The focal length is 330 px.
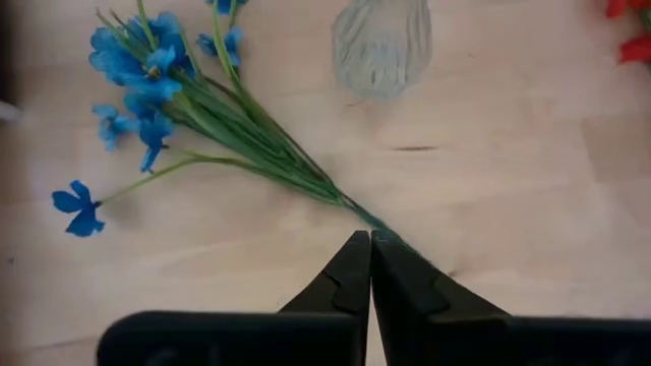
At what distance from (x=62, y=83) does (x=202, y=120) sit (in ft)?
0.384

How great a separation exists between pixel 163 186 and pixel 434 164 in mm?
196

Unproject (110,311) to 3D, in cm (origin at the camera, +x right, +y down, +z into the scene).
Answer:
(-14.7, 8.5, 21.9)

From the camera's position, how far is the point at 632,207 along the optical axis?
24.1 cm

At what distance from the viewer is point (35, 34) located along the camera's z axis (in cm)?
24.4

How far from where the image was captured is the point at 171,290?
0.730 feet

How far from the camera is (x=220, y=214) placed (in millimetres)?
231

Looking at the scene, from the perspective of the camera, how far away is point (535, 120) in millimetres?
248

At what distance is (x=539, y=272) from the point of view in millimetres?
232

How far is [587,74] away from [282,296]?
11.32 inches

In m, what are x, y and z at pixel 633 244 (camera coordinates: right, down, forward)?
(0.223, 0.043, 0.237)

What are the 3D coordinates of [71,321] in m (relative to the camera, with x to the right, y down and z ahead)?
(-0.172, 0.091, 0.217)

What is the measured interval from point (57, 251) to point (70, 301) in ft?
0.116

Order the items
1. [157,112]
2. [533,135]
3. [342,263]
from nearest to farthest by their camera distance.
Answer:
[342,263]
[157,112]
[533,135]

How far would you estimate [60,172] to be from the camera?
23.1 cm

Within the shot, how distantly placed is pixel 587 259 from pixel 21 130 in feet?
1.370

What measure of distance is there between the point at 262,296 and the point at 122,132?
0.509 ft

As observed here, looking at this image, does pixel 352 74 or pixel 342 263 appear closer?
pixel 342 263

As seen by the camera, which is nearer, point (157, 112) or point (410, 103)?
point (157, 112)

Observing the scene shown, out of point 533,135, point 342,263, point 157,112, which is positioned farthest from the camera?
point 533,135

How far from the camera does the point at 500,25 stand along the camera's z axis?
259 mm

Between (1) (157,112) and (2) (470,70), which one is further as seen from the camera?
(2) (470,70)

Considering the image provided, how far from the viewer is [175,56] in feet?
0.692
